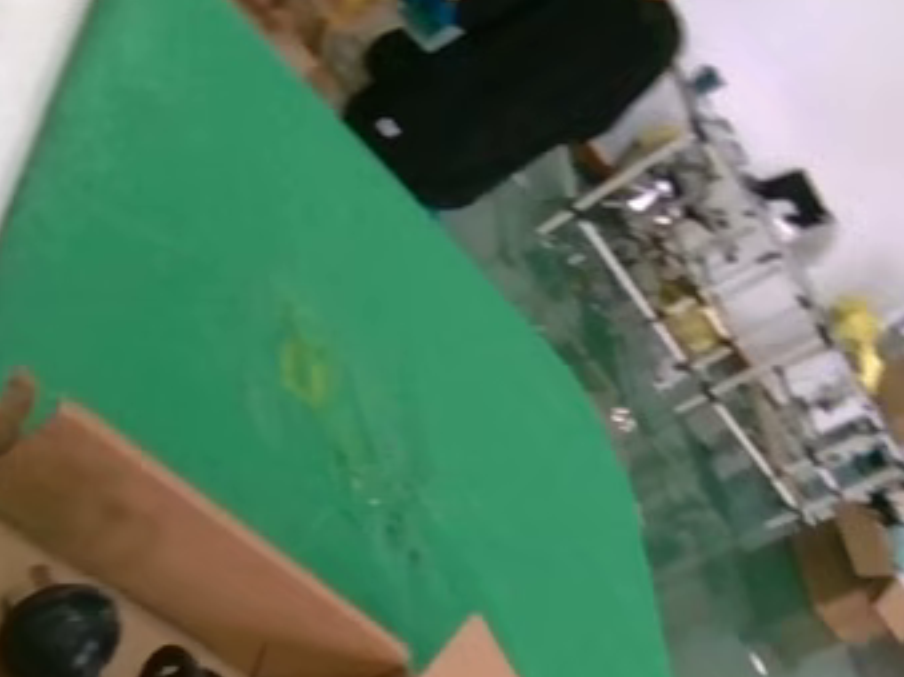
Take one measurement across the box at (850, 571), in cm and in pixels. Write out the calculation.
True span ≈ 59.6 cm
Edge pixels: (827, 523), (881, 636)
Span in pixels = √((881 − 827)² + (636 − 523)²) = 125 px
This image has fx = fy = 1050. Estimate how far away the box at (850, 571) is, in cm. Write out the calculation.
Depth = focal length × true span / span in pixels = 1050 × 59.6 / 125 = 500.6 cm
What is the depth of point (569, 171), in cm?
481.1
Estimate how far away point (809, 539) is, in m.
5.09
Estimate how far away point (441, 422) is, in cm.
66.3
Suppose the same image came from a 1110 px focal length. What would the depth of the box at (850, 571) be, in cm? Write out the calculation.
Depth = focal length × true span / span in pixels = 1110 × 59.6 / 125 = 529.2 cm
